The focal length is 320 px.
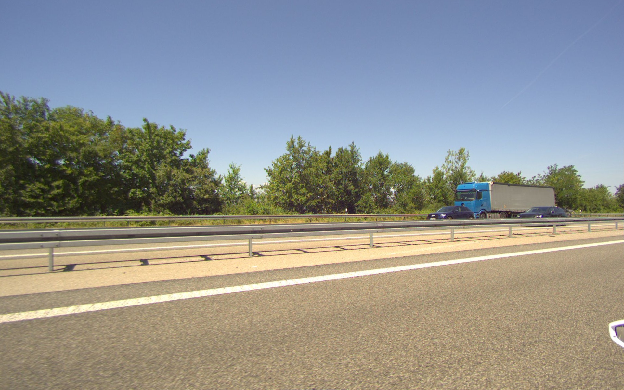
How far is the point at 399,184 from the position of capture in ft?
138

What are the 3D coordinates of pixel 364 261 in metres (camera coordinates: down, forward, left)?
(1.38, 7.13, -1.12)

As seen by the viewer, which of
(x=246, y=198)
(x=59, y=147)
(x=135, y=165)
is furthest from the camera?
(x=246, y=198)

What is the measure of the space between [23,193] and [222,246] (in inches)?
835

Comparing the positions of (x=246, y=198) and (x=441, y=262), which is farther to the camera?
(x=246, y=198)

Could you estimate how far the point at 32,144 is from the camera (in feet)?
72.5

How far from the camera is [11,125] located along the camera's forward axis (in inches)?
843

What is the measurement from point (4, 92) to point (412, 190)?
4077 centimetres

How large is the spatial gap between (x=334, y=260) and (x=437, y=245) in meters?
4.35

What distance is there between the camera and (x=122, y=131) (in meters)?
27.5

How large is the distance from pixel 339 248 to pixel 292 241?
1.94 meters

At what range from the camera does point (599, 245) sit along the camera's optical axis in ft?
35.0

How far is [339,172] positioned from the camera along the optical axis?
36646 mm

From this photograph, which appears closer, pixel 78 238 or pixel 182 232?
pixel 78 238

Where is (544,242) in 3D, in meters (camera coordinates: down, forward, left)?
(1.51, 11.02, -7.93)

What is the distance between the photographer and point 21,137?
21.3 m

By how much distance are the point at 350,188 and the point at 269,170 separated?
9.66m

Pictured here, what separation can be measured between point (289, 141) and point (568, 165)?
60183 mm

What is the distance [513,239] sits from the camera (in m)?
11.9

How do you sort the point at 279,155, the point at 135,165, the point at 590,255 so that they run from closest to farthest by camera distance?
the point at 590,255 → the point at 135,165 → the point at 279,155

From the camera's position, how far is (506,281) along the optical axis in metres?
5.89

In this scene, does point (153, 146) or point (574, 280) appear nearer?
point (574, 280)

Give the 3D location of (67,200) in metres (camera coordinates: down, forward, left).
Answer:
(0.22, 23.07, 17.83)
